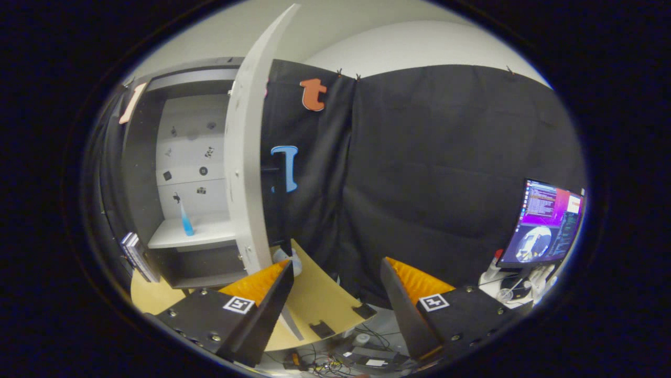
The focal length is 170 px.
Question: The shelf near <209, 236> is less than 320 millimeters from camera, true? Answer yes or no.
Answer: no

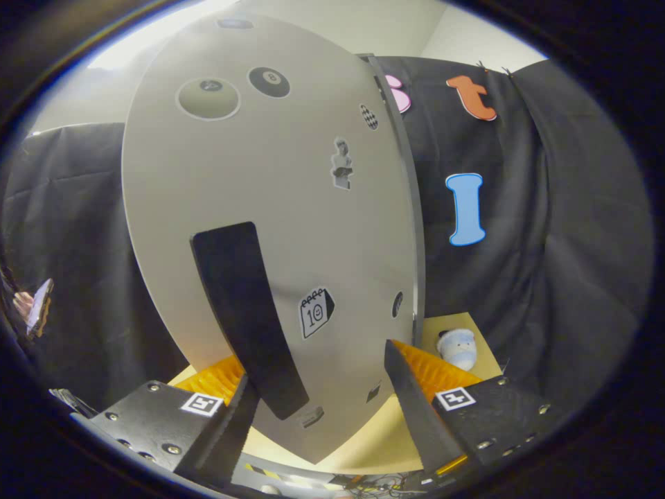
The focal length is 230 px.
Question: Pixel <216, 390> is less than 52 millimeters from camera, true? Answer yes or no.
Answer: no

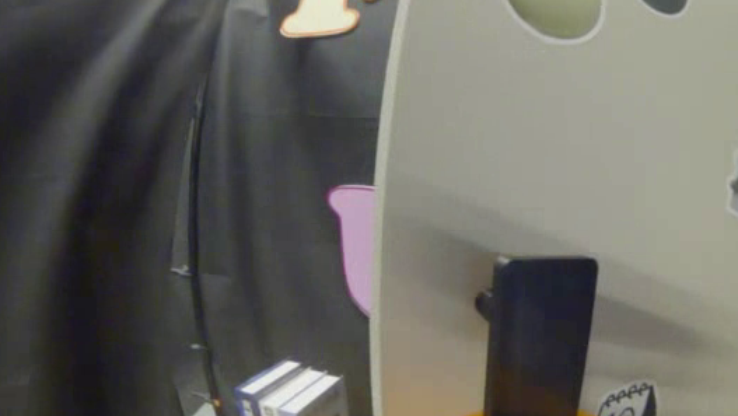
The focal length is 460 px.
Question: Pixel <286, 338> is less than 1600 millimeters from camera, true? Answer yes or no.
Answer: yes

